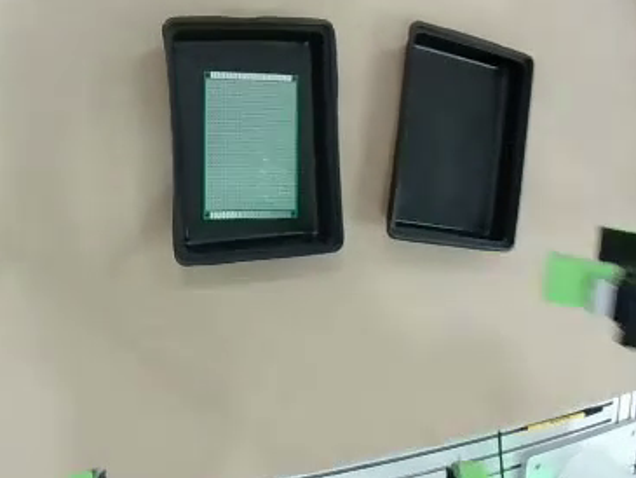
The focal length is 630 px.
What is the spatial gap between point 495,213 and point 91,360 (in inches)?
15.57

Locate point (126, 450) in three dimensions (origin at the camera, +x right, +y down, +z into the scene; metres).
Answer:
(-0.165, 0.182, 0.502)

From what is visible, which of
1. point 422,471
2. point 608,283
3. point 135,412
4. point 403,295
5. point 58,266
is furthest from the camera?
point 422,471

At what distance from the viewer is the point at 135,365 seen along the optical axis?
0.50 meters

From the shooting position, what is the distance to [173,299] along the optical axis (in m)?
0.50

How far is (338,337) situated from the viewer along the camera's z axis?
1.834 feet

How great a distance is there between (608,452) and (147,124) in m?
0.84

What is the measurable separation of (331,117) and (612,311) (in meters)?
0.31

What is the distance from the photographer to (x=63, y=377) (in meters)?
0.48

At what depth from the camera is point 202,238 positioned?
504 millimetres

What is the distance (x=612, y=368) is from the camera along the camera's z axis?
0.69m

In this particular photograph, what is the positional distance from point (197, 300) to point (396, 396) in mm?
216

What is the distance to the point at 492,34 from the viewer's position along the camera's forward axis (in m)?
0.58

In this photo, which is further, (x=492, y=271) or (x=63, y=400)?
(x=492, y=271)

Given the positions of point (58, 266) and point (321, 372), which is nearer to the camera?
point (58, 266)

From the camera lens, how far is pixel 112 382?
49.2cm

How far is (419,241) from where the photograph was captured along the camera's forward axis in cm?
53.8

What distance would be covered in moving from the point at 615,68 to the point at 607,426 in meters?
0.56

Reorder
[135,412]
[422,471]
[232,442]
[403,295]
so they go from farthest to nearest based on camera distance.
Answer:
[422,471] → [403,295] → [232,442] → [135,412]

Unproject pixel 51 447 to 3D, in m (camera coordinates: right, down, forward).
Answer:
(-0.225, 0.175, 0.478)

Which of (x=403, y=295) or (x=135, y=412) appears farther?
(x=403, y=295)

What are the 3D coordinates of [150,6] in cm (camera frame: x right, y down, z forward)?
(-13.1, -18.9, 46.9)

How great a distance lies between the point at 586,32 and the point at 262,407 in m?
0.52
